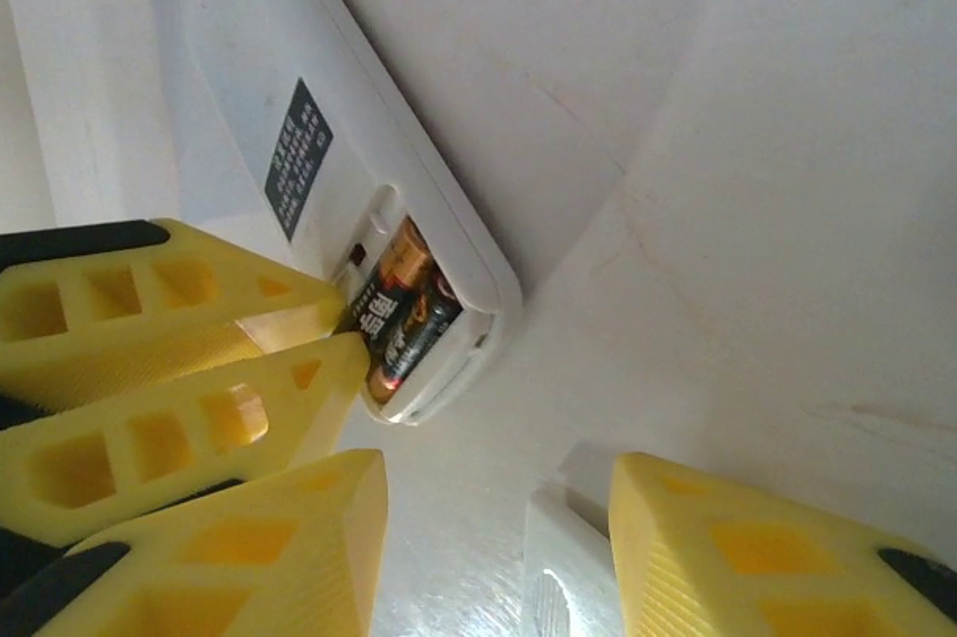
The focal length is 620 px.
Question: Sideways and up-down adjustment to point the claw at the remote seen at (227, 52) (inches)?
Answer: left by 2.7, up by 1.9

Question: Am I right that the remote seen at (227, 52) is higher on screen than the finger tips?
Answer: yes

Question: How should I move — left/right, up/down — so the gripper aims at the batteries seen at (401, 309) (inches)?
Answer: left by 0.7, up by 0.4

